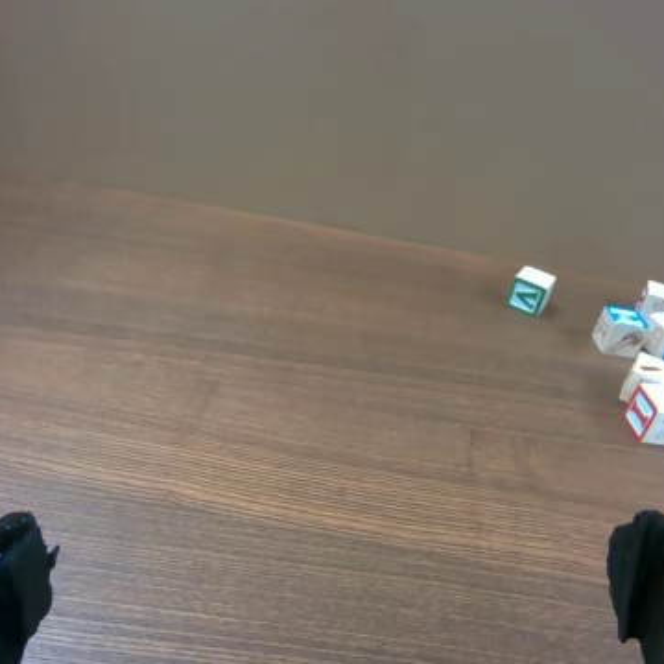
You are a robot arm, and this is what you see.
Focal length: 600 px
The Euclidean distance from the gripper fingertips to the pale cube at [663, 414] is 36.2 cm.
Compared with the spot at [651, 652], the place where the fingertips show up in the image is higher.
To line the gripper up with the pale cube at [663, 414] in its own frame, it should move 21.1 cm to the right and 14.5 cm down.
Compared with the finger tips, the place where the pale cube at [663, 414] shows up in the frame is higher.
